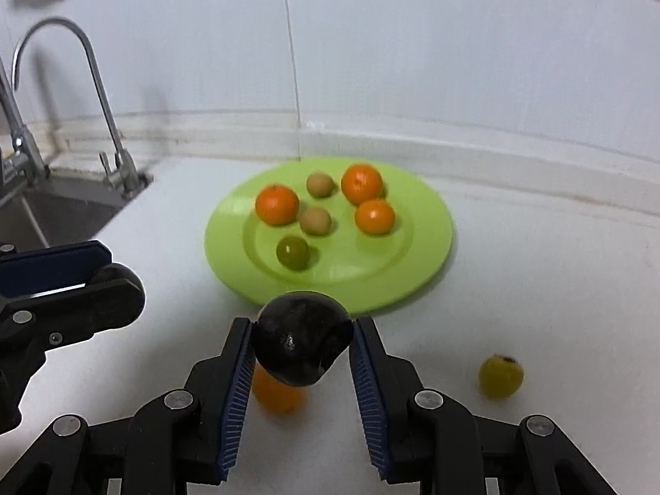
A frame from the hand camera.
For the small yellow-green fruit seen at [500, 373] to end up at the orange oval fruit seen at [359, 183], does it shift right or left?

left

Imagine someone sliding the small yellow-green fruit seen at [500, 373] over to the green plate seen at [366, 273]. Right or left, in the image?

left

Does the small orange fruit seen at [277, 206] span less than 7 cm in width?

yes

The small yellow-green fruit seen at [500, 373] won't move. To reach it, does the small orange fruit seen at [277, 206] go up or down in the image?

down

Going by the photo, to move the small yellow-green fruit seen at [500, 373] to where the small orange fruit seen at [277, 206] is, would you go right or left?

left

With respect to the image's vertical axis, is the orange oval fruit seen at [359, 183] displaced down or up from the green plate seen at [366, 273]?

up

When the small orange fruit seen at [277, 206] is moved over to the small yellow-green fruit seen at [500, 373], does it end up farther from the camera or closer to it?

closer

Is the green plate seen at [366, 273] positioned nearer to the camera than the small yellow-green fruit seen at [500, 373], or farther away from it? Answer with closer or farther.

farther

